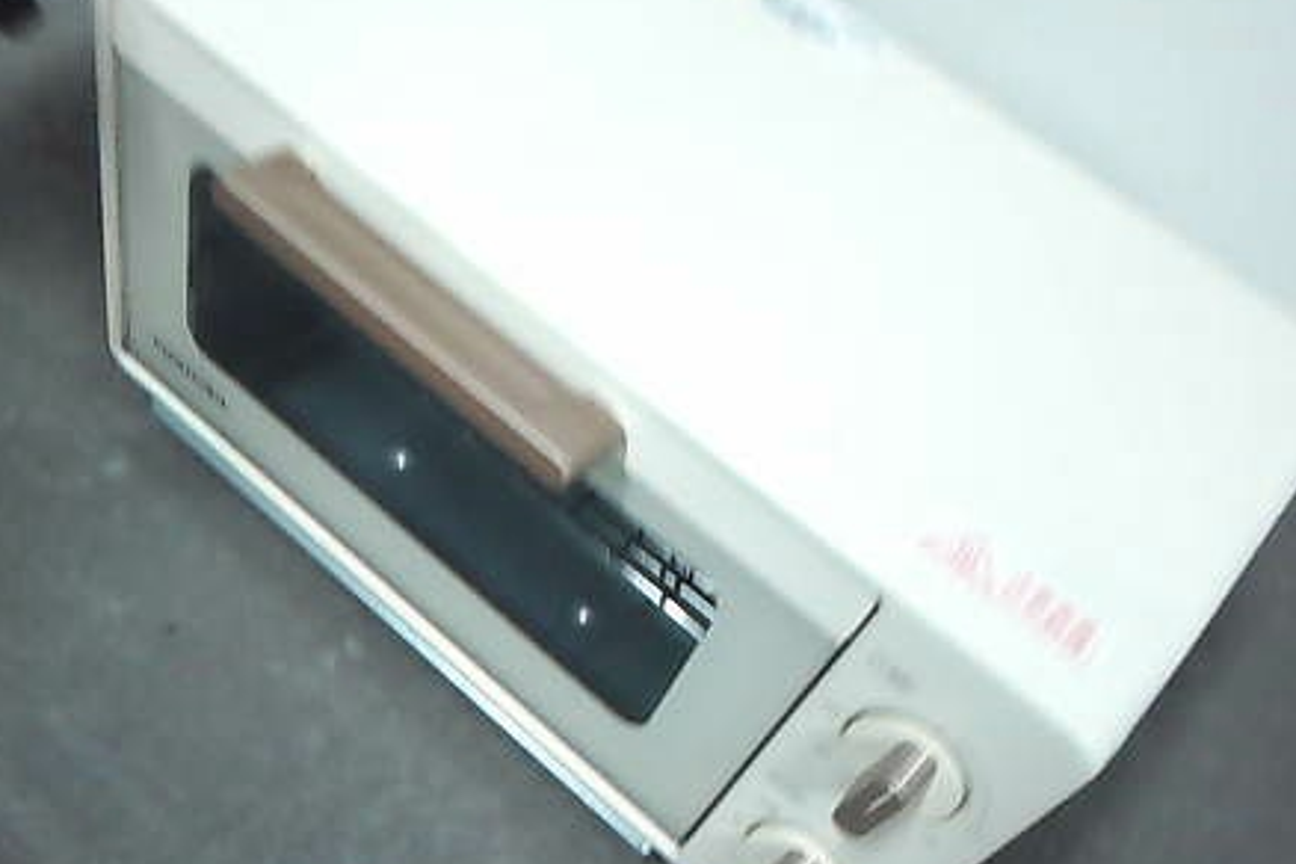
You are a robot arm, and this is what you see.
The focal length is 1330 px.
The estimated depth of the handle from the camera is 349 mm.
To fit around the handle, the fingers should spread 24 mm.
